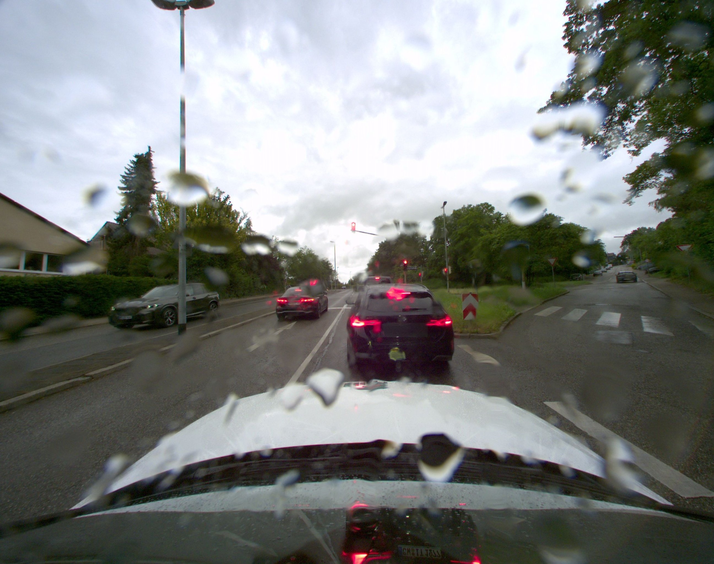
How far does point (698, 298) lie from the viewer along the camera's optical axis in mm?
12959

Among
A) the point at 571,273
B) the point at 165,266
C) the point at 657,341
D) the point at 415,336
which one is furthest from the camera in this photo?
the point at 571,273

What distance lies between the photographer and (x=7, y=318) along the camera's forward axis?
1087cm

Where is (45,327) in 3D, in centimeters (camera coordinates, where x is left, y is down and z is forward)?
(1365, 202, 1152)

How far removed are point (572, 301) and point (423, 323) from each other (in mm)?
14468

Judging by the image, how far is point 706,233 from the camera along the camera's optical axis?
481 inches

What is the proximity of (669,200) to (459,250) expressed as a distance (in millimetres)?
26172

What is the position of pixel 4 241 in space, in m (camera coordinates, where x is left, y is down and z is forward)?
(23.18, -2.52, 17.32)

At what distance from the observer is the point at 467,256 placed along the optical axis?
4442cm

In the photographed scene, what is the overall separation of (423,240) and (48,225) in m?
54.8

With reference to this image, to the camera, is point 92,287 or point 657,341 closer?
point 657,341

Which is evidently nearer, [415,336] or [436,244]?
[415,336]

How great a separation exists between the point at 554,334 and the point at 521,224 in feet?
45.2

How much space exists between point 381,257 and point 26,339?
196ft

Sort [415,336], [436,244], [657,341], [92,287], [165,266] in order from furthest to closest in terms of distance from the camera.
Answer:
[436,244]
[165,266]
[92,287]
[657,341]
[415,336]

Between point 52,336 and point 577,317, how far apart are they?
19.6m

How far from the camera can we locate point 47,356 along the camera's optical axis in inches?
257

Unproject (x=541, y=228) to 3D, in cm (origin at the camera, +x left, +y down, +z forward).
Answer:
(-1239, -354, 1843)

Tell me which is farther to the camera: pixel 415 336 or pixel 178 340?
pixel 178 340

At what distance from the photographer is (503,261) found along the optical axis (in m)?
18.5

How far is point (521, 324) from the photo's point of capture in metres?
8.62

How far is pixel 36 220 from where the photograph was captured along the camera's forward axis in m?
18.7

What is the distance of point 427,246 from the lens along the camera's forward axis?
2087 inches
